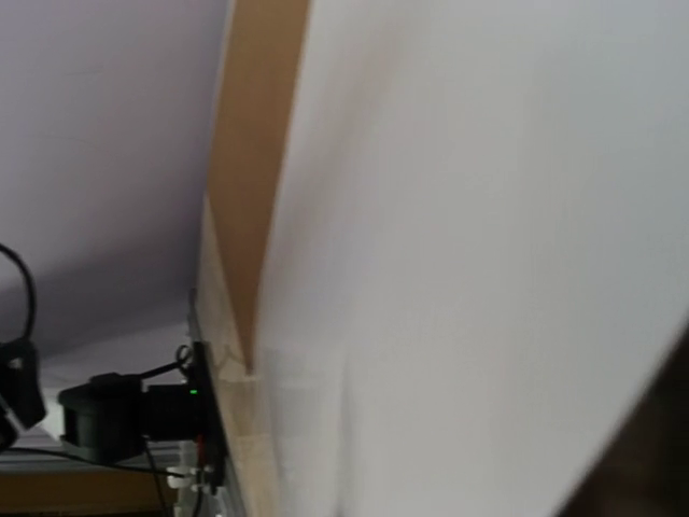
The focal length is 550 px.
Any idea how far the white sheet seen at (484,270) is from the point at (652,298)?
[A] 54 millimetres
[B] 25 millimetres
[A]
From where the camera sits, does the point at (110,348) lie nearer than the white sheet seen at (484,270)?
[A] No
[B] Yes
[A]
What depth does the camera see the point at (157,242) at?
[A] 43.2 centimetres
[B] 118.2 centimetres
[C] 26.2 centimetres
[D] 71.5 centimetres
[D]
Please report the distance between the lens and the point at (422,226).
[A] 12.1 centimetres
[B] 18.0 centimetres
[B]
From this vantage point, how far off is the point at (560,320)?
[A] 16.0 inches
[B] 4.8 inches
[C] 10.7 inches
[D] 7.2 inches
[B]
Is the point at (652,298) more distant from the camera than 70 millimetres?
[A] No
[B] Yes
[B]
